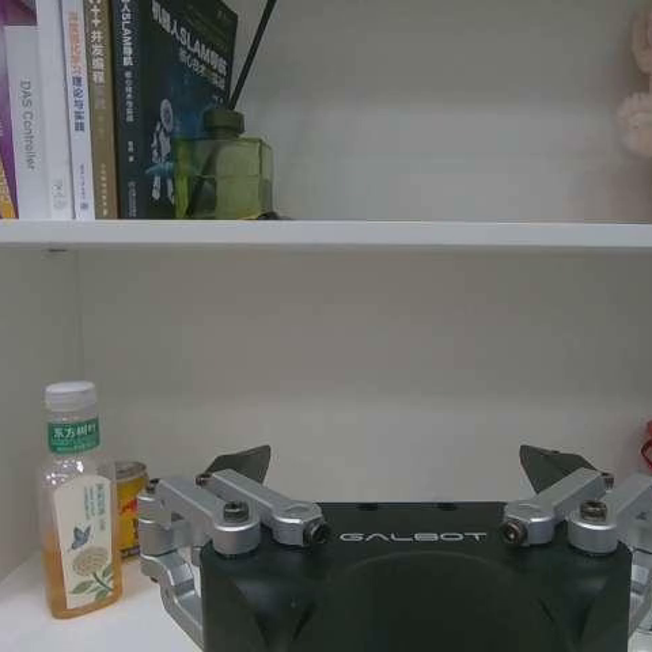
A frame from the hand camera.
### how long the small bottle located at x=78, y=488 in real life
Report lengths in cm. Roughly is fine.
around 21 cm

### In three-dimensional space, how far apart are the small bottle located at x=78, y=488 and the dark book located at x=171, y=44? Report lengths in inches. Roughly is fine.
around 16 in

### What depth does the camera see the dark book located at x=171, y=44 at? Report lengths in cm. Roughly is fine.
around 51 cm

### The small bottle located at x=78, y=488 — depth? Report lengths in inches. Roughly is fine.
around 18 in

